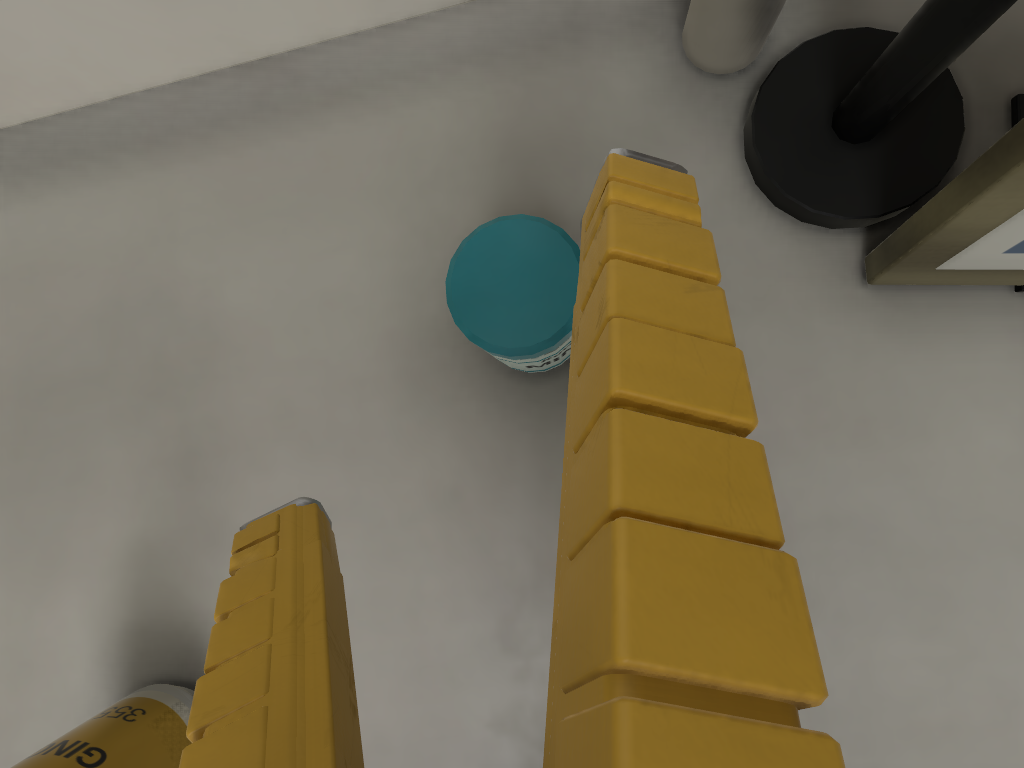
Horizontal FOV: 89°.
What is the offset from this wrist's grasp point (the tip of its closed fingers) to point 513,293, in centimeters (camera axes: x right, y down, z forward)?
(-0.5, -5.7, 6.3)

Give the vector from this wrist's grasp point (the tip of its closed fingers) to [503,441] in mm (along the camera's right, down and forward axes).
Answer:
(-10, 10, 149)

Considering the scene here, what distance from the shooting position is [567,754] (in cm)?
4.2

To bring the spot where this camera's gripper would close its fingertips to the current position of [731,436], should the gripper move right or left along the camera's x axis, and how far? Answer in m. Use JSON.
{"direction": "right", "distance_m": 0.017}

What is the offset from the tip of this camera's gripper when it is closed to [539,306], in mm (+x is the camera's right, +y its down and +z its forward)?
(5, -52, 62)

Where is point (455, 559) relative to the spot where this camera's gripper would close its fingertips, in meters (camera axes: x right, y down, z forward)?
(-0.037, 0.075, 0.148)

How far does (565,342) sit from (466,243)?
58mm

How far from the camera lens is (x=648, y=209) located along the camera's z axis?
0.271 feet

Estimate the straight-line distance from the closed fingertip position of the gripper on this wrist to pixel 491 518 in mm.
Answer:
157

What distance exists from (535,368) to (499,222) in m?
0.080

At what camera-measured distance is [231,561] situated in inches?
4.94

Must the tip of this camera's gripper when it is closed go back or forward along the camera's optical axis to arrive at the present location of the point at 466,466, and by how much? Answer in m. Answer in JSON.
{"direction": "forward", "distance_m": 0.150}

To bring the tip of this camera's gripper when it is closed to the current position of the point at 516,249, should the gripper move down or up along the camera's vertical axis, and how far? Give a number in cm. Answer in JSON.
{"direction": "up", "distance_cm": 7.4}

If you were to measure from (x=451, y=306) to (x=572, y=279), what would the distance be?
0.049 m

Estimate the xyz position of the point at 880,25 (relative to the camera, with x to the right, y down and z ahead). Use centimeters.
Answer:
(19.5, -19.0, 27.6)

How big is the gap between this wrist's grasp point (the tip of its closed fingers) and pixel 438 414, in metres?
0.161

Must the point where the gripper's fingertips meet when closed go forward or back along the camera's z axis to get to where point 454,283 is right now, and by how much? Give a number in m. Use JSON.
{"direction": "forward", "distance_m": 0.067}

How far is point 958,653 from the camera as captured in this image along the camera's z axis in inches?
9.98

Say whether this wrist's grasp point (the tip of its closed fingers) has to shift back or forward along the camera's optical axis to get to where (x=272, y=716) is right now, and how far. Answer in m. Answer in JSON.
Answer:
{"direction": "back", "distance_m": 0.054}

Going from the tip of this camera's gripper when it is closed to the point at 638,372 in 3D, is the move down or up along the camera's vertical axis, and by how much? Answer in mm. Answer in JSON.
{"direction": "up", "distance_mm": 23}
